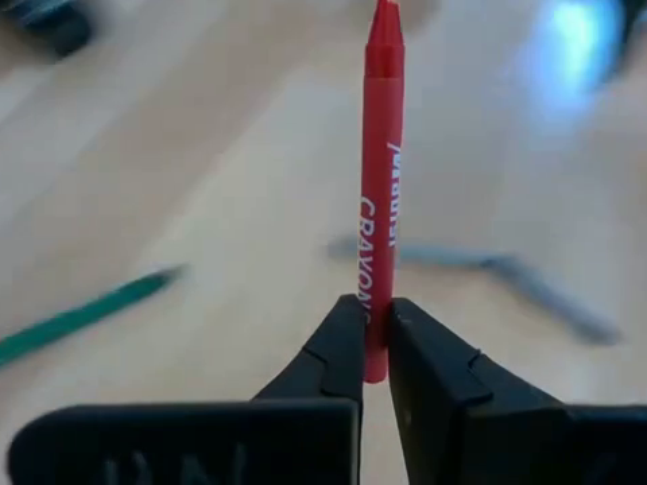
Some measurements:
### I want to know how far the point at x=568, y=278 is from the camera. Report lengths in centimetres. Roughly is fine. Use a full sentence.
From where the picture was taken, the point at x=568, y=278 is about 25 centimetres away.

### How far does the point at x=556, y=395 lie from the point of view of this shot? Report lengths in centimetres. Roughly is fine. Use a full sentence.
The point at x=556, y=395 sits 23 centimetres from the camera.

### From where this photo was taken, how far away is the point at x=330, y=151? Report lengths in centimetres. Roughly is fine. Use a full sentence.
The point at x=330, y=151 appears at a camera distance of 23 centimetres.

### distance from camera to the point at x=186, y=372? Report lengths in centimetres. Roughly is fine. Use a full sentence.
The point at x=186, y=372 sits 18 centimetres from the camera.

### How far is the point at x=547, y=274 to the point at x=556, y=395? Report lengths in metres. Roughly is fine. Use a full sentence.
The segment joining the point at x=547, y=274 and the point at x=556, y=395 has a length of 0.07 metres.

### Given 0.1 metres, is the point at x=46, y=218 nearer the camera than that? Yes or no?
No.

